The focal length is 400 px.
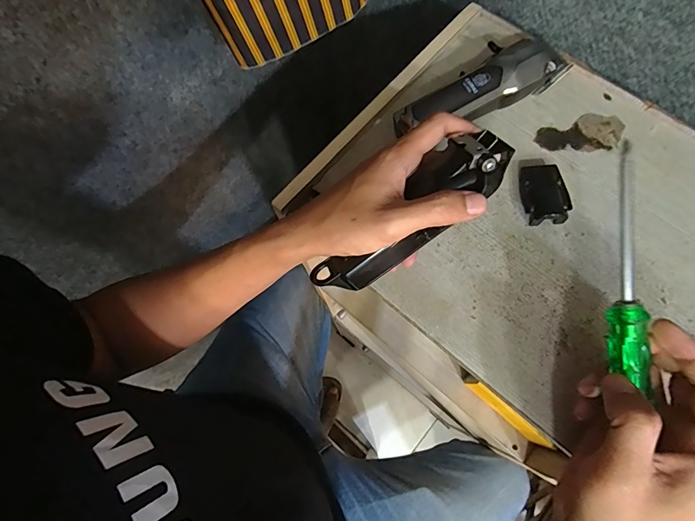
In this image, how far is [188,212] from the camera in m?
0.68

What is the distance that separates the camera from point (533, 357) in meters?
0.32

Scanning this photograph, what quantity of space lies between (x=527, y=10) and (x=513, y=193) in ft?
0.71

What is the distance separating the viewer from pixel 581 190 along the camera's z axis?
1.178 ft

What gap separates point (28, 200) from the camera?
1.441 feet

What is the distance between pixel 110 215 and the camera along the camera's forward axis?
543 millimetres

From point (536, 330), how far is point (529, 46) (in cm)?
24.7

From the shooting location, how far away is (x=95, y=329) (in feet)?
1.34

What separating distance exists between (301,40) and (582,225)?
0.30 m

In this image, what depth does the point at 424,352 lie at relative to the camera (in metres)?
0.59

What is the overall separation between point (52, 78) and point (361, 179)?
1.068ft

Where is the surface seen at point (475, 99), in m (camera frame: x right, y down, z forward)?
(0.111, -0.140, 0.350)

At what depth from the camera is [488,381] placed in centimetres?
31.9

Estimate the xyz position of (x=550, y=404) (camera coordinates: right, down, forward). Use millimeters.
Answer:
(155, 110, 308)

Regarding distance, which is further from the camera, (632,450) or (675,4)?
(675,4)

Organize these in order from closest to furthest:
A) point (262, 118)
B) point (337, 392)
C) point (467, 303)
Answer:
point (467, 303) → point (262, 118) → point (337, 392)

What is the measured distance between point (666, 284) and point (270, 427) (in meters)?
0.41

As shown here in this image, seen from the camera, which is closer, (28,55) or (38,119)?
(28,55)

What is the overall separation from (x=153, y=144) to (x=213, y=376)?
349 mm

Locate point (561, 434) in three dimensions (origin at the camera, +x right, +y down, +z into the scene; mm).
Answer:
(160, 130, 301)

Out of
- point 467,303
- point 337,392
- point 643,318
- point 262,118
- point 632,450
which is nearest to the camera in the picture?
point 632,450

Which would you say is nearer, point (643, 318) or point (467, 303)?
point (643, 318)

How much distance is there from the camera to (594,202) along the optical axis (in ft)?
1.16
